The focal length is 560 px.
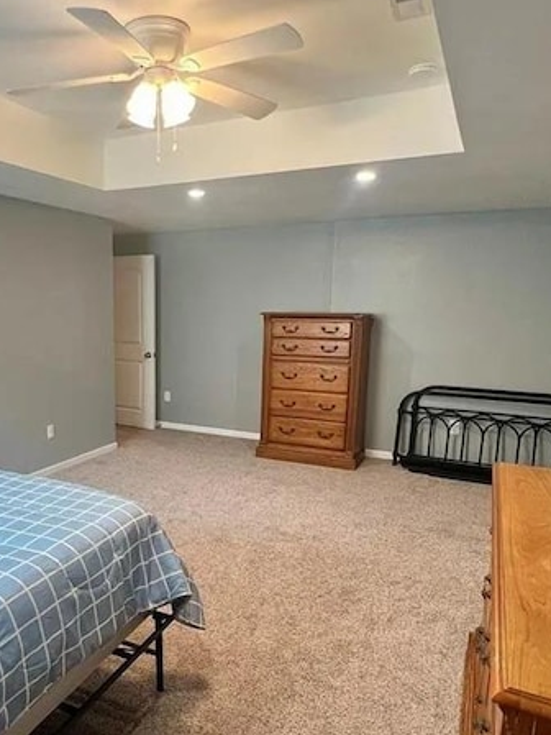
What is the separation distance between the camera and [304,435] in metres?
5.20

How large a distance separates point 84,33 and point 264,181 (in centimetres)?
168

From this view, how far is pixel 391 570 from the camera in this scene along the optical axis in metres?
3.17

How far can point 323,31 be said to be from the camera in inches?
99.1

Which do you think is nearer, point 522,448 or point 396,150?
point 396,150

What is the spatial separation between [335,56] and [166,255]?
360 centimetres

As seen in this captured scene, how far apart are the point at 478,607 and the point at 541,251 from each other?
10.4 feet

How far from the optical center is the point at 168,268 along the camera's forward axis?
6.07m

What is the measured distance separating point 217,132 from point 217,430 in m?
3.26

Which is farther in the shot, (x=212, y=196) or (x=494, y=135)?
(x=212, y=196)

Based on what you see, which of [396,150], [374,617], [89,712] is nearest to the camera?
[89,712]

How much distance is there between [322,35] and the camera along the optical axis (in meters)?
2.55

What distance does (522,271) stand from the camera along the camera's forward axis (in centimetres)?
505

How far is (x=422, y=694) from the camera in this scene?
2.17 m

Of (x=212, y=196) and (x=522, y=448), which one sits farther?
(x=522, y=448)

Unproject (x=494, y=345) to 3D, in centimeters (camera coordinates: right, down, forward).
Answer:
(178, -15, 517)

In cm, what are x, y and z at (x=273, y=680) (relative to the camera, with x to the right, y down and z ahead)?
(-2, 125, 215)

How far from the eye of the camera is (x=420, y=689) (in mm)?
2196

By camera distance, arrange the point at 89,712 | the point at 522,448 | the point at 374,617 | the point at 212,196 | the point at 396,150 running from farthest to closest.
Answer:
the point at 522,448 → the point at 212,196 → the point at 396,150 → the point at 374,617 → the point at 89,712

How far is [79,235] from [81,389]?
1.36 m

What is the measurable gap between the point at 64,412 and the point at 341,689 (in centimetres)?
339

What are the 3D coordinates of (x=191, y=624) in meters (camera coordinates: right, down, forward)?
(-0.31, 0.94, 1.93)

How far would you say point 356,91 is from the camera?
10.7 ft
